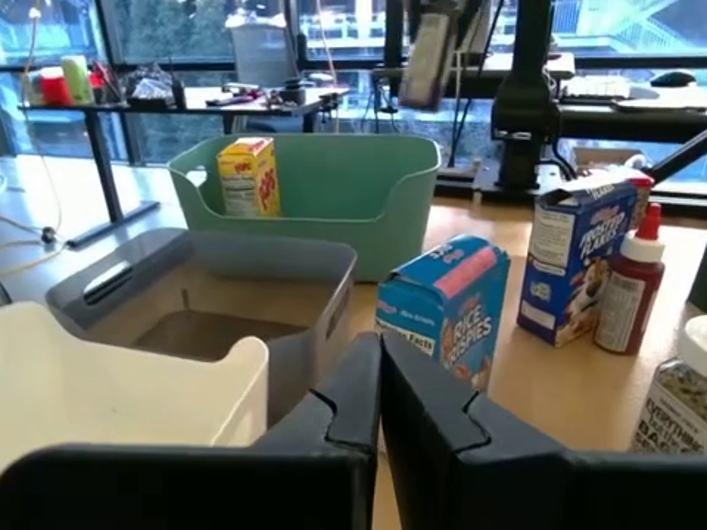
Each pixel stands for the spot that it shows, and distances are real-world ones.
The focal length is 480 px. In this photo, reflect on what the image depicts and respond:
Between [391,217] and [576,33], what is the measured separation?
319.3 centimetres

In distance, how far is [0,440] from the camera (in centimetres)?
29.2

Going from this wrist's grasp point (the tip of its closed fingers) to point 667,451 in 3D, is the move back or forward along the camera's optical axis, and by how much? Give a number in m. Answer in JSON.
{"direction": "forward", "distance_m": 0.132}

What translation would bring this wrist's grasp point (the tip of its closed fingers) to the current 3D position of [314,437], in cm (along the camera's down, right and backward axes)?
(0.2, -1.0, 4.9)

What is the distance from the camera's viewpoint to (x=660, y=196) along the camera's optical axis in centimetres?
69.3

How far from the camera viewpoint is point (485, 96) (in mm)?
1145

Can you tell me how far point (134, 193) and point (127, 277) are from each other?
3263mm

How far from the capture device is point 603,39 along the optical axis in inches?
116.67

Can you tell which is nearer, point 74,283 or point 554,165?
point 74,283

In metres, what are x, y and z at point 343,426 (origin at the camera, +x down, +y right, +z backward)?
(0.022, -0.001, -0.064)

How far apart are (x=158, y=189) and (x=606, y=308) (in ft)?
11.361

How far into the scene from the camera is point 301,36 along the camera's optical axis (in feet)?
10.939

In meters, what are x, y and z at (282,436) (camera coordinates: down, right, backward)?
(0.022, -0.009, -0.061)

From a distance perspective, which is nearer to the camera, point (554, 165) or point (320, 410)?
point (320, 410)

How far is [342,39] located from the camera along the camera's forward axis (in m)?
3.285

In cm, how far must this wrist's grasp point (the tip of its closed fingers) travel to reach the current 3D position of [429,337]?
12.9

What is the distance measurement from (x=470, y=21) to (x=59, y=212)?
3.330 metres

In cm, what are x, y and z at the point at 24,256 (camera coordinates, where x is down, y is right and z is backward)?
(-4.3, -175.7, -244.3)

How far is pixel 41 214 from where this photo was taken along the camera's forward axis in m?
2.991

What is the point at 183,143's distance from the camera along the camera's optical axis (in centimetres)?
354.7

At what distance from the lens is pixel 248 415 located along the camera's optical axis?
0.235 meters

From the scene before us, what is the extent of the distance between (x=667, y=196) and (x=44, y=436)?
786 mm

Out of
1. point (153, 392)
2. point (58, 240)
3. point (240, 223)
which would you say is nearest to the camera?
point (153, 392)

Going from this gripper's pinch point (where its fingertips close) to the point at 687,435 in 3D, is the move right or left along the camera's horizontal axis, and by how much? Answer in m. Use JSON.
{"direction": "right", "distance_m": 0.152}

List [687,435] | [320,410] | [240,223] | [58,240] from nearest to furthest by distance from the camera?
1. [320,410]
2. [687,435]
3. [240,223]
4. [58,240]

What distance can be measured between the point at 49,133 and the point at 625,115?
13.490 ft

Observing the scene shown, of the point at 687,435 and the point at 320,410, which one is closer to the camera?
the point at 320,410
